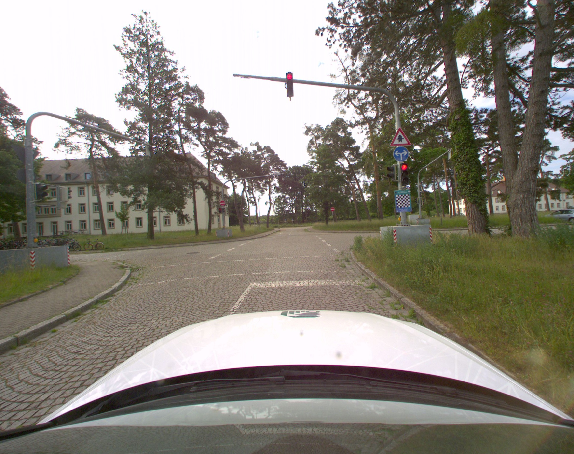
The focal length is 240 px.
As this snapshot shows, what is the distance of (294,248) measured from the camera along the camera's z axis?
13.8 m

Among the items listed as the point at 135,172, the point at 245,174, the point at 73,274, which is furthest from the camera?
the point at 245,174

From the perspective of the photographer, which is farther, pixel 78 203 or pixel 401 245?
pixel 78 203

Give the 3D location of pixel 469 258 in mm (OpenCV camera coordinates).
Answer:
(4838, 812, 6104)

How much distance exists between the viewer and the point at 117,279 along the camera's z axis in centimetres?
796

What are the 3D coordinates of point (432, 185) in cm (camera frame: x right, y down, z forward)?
(4464, -1255, 7063)

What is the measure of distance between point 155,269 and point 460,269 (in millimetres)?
10654

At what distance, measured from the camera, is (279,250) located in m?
12.7

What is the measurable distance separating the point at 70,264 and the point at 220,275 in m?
7.16

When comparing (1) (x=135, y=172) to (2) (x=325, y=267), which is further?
(1) (x=135, y=172)

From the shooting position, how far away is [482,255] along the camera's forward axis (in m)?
6.26

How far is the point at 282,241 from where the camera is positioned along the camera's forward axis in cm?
1935

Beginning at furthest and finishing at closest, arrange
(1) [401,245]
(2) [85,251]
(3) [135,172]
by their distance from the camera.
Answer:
(3) [135,172] → (2) [85,251] → (1) [401,245]

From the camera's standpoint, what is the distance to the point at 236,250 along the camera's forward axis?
1434cm

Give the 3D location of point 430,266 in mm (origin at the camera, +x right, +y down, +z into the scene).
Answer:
(3151, 843, 5110)

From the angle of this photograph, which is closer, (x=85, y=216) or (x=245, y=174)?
(x=245, y=174)

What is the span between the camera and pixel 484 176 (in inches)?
358

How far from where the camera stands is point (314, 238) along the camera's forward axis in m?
20.6

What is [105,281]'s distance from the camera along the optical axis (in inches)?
311

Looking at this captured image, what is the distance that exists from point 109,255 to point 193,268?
1055cm

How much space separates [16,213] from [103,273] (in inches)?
1098

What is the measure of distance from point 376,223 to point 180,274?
25.6 meters

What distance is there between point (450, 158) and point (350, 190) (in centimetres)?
6277
